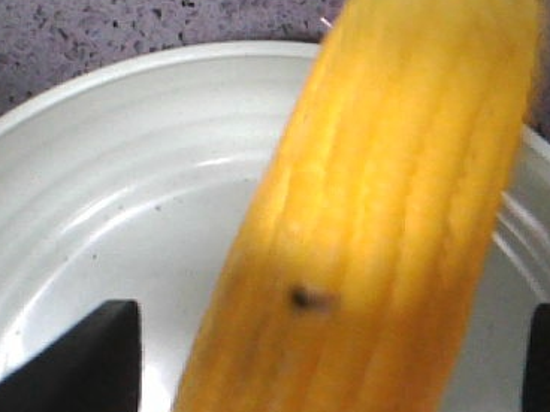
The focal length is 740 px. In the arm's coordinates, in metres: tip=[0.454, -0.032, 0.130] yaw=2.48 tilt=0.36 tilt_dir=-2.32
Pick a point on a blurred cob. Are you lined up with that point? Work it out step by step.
Blurred cob: pixel (386, 256)
Going straight down, the gripper lands at: (337, 334)
Offset right in the image: about 0.008 m
Offset up in the image: about 0.014 m
Image right, in the arm's axes = (cos(yaw), sin(yaw)) = (cos(2.48), sin(2.48)) = (-0.789, 0.614)
Image up, in the arm's axes = (-sin(yaw), cos(yaw)) = (-0.614, -0.789)
Move = offset right * image right + offset up * image up = 0.008 * (-0.789, 0.614) + 0.014 * (-0.614, -0.789) = (-0.015, -0.006) m
Goal = tip + move = (0.454, -0.032) + (-0.015, -0.006) = (0.439, -0.038) m
Distance to move = sqrt((-0.015)^2 + (-0.006)^2) = 0.016 m
Lined up (within 0.02 m)? 0.016 < 0.02, so yes
